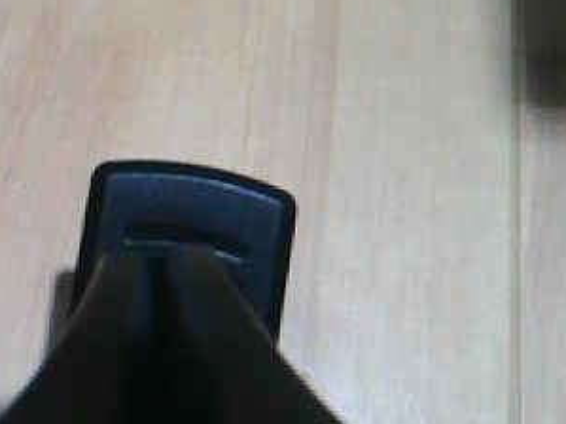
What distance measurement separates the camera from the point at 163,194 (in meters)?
0.144

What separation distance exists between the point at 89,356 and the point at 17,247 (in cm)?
14.1

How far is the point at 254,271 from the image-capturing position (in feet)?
0.471

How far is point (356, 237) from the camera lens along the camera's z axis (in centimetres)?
23.7

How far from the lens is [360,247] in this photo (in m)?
0.236

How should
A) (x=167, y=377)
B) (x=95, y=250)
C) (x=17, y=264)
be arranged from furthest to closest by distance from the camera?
(x=17, y=264), (x=95, y=250), (x=167, y=377)

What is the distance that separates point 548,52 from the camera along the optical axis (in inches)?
10.21

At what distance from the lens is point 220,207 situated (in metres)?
0.144

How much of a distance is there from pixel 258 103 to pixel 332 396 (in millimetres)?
73

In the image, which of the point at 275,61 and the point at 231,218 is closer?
the point at 231,218

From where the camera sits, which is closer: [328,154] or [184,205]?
[184,205]

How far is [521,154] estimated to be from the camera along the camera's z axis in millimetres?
250

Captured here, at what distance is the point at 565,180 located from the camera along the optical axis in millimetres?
249

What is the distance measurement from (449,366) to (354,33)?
8.7 centimetres

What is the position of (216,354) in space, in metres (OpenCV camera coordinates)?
(-0.007, 0.014, 0.093)

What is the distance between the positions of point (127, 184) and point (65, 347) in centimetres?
5.4

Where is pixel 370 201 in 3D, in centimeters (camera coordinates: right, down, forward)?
(2.1, -0.3, 24.0)

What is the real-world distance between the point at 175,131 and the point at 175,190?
3.78 inches

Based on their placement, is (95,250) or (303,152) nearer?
(95,250)

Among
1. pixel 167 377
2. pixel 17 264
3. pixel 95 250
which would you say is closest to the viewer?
pixel 167 377

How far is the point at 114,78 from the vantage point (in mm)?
240

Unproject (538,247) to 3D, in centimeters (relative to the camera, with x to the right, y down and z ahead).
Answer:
(6.1, 0.8, 24.3)
